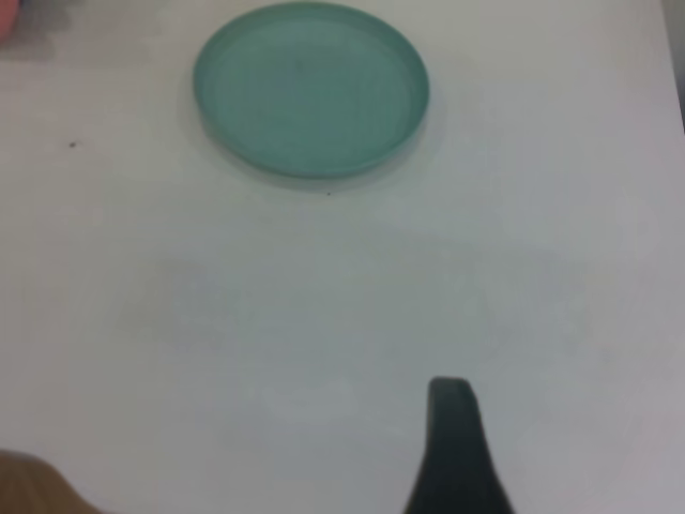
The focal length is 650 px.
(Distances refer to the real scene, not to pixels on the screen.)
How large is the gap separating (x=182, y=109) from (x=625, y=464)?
438 mm

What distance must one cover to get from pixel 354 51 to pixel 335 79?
1.55 inches

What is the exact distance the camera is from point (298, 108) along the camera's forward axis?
56.7 cm

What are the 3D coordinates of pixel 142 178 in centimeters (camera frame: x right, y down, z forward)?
(-15.6, -6.8, 52.6)

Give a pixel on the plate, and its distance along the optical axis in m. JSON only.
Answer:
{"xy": [311, 88], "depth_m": 0.579}

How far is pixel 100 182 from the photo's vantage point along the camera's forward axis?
20.51 inches

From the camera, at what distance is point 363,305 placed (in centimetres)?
47.9

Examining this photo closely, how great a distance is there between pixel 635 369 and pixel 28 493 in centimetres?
41.0

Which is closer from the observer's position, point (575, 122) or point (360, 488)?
point (360, 488)

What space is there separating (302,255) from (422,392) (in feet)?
0.449

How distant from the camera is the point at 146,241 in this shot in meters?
0.496

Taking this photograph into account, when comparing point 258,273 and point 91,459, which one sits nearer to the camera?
point 91,459

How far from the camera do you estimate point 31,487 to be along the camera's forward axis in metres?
0.402

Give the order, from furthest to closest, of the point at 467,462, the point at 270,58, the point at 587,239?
the point at 270,58
the point at 587,239
the point at 467,462

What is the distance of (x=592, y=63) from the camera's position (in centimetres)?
62.5

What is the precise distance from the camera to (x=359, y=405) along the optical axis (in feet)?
1.444

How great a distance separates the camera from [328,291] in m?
0.483

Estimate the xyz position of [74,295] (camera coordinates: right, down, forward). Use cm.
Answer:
(-18.8, 2.3, 47.0)
